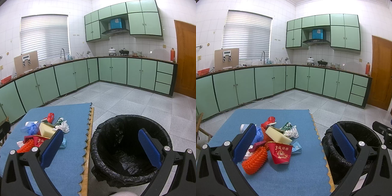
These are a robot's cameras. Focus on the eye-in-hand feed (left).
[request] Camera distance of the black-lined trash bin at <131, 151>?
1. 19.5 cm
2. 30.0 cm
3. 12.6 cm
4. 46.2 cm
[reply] 4
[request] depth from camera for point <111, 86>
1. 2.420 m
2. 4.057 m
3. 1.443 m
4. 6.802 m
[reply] 1
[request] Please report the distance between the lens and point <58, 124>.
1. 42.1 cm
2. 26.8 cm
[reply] 1
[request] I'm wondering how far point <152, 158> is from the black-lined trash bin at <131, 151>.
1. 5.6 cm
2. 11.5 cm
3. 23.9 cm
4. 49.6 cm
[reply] 4
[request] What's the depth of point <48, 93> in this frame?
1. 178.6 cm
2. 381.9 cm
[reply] 1
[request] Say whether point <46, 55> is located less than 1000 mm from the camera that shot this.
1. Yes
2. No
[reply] 2
